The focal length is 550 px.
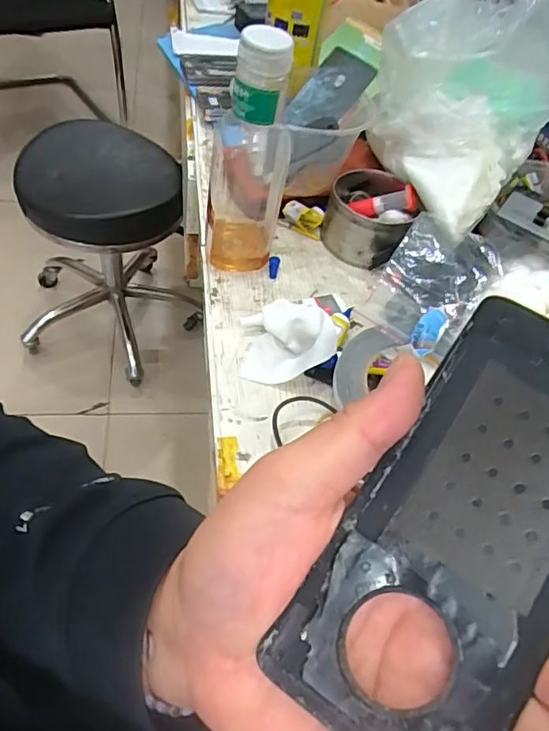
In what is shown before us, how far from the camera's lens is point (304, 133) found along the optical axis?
0.536 metres

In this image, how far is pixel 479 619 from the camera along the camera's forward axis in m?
0.173

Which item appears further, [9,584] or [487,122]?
[487,122]

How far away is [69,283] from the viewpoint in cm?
154.8

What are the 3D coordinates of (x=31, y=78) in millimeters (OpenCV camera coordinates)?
(-1030, -1218, 2327)

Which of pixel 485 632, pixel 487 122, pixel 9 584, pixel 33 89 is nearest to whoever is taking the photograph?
pixel 485 632

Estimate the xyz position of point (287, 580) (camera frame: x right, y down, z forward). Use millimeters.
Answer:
(4, 68, 174)

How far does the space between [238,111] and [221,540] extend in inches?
13.97

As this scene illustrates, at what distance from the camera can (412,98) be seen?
53.7 centimetres

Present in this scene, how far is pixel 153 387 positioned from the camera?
141.8 cm

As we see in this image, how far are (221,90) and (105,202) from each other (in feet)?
1.239

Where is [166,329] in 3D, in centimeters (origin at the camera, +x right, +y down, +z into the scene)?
(-30.6, -10.1, 155.1)

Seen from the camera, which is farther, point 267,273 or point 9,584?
point 267,273

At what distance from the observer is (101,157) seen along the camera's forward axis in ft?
3.729

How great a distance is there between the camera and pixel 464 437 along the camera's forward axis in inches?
7.54

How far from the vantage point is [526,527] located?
6.98 inches

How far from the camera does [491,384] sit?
19.8 centimetres

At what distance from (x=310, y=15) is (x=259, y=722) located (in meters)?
0.615

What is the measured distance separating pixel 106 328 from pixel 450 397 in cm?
135.4

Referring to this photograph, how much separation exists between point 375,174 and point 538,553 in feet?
1.619

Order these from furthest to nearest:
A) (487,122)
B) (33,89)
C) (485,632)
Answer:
(33,89)
(487,122)
(485,632)

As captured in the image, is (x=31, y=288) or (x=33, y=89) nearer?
(x=31, y=288)

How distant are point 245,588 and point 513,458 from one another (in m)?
0.099
